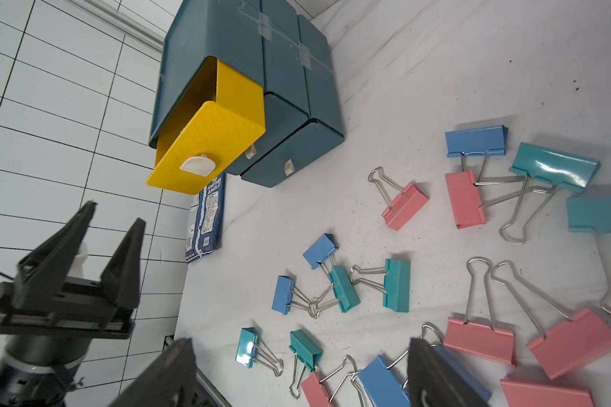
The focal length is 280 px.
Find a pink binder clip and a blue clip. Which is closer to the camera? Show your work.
Pink binder clip: at (486, 342), depth: about 23.6 cm
Blue clip: at (322, 250), depth: about 38.9 cm
Depths: 23.6 < 38.9
Closer to the camera: pink binder clip
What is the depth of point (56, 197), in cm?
60.3
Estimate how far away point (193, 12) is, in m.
0.354
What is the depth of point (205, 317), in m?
0.621
